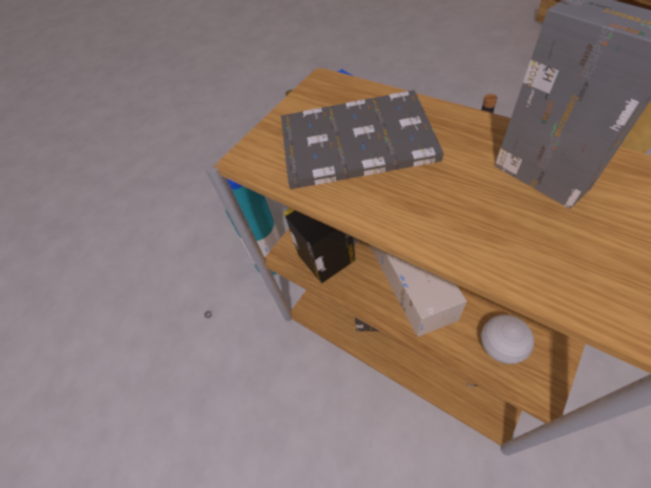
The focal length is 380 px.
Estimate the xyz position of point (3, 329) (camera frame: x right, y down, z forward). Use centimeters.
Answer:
(-83.1, 22.2, 97.8)

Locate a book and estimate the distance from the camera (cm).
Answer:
[358,139], 47.0 cm

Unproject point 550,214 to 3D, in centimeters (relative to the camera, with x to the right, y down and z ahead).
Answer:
(23.3, -3.1, 39.1)

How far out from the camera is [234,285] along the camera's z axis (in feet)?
3.175

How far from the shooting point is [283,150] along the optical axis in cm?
49.6

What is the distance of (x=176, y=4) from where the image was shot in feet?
6.433

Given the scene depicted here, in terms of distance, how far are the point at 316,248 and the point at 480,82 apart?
3.520ft

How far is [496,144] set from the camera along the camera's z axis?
45.5 centimetres

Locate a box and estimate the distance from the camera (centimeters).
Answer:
(320,245), 56.9 centimeters

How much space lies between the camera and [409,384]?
2.530ft

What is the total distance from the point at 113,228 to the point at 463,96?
1.195 metres

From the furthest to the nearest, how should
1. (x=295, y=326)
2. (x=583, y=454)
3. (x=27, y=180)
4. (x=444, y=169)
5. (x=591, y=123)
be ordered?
1. (x=27, y=180)
2. (x=295, y=326)
3. (x=583, y=454)
4. (x=444, y=169)
5. (x=591, y=123)

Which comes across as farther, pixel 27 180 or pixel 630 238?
pixel 27 180

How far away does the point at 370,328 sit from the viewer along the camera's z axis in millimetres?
831

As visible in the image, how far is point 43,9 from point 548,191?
2829 millimetres

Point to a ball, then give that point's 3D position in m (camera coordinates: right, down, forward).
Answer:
[508,339], at (0.241, 0.125, 0.500)

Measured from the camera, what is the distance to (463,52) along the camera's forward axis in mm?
1414

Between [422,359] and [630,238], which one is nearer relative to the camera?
[630,238]

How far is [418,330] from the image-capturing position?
559mm

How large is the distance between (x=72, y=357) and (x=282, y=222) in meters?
0.610
